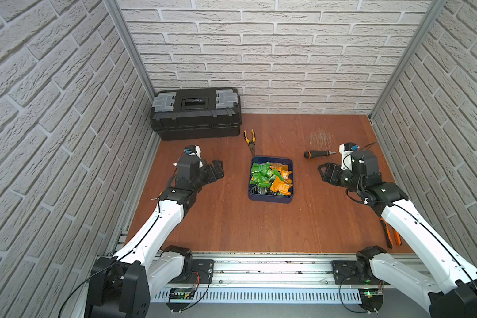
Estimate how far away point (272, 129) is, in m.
1.174
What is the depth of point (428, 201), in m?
0.870
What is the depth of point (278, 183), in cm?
93.1
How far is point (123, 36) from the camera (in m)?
0.897
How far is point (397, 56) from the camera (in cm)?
100.1
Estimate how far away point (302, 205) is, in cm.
90.8
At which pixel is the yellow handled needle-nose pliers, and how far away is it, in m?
(251, 144), 1.092 m
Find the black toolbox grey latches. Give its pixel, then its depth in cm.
(199, 113), 99.6 cm
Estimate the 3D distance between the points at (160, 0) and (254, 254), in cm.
100.4
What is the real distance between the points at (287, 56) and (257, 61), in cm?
14.1
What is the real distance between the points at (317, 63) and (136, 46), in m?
0.805
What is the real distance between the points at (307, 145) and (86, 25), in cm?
98.0
